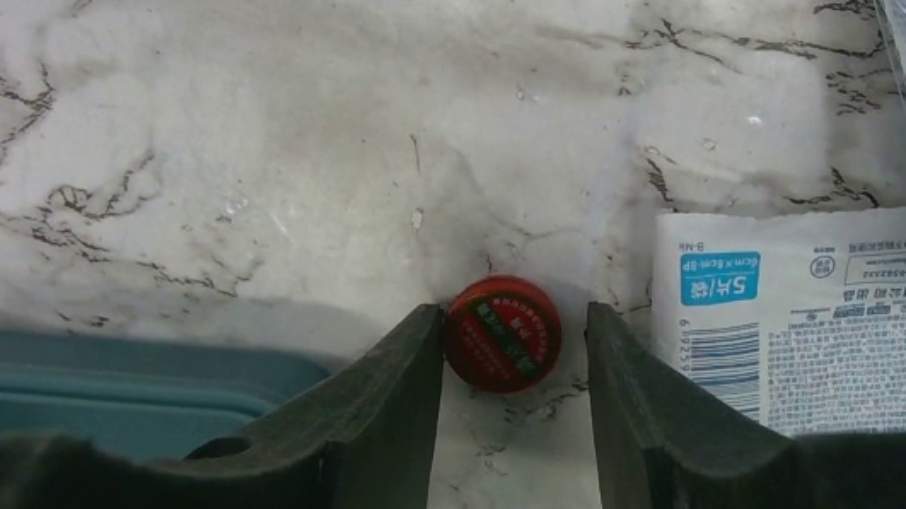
distance left right from fingers to the small red round tin at <502, 333>? Roughly is fine. -> 3 millimeters left
Point to a white packet, then give the depth in millimeters. -> <795, 315>, 134 millimeters
